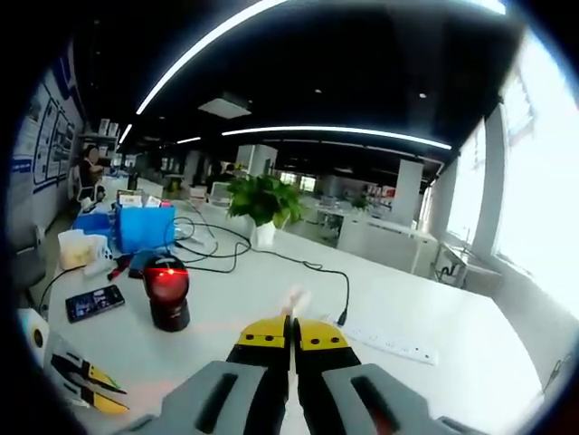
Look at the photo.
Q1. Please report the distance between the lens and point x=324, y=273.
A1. 68.0 cm.

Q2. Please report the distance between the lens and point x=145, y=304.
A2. 28.3 cm.

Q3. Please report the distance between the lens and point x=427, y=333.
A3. 35.8 cm.

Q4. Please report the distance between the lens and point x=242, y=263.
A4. 62.1 cm.

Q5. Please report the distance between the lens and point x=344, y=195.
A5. 522.0 cm.

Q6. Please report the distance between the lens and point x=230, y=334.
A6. 30.0 cm.

